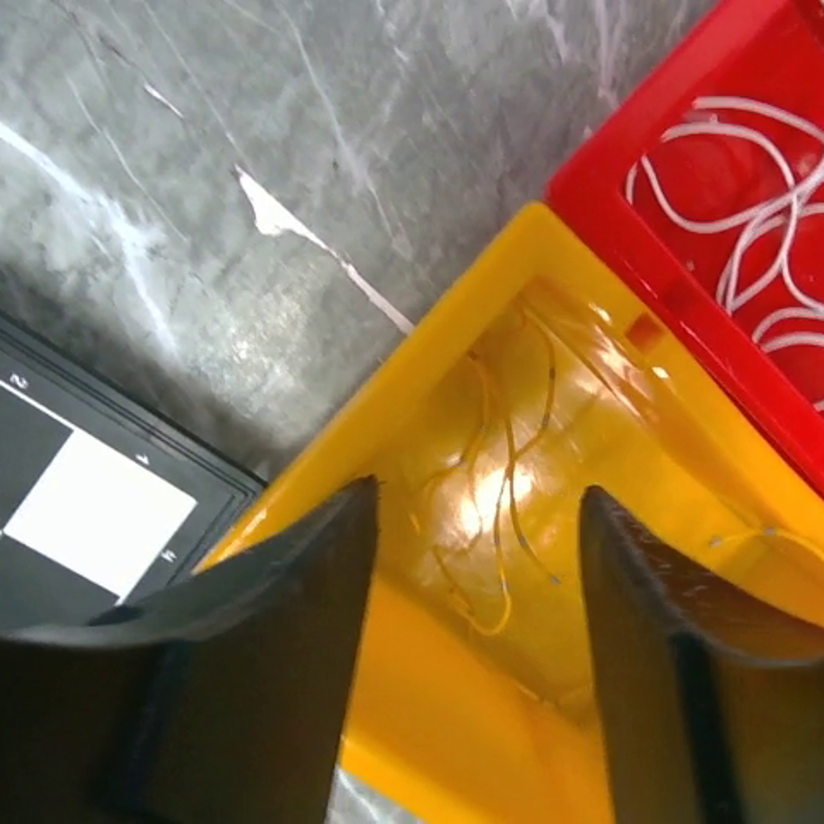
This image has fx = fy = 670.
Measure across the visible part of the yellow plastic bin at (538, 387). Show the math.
Actual span ≈ 11.7 cm
Edges: (345, 766), (731, 404)
Span in the image = sqrt((731 - 345)^2 + (766 - 404)^2) = 529 px
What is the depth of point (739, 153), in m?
0.207
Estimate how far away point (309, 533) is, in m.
0.108
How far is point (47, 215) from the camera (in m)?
0.183
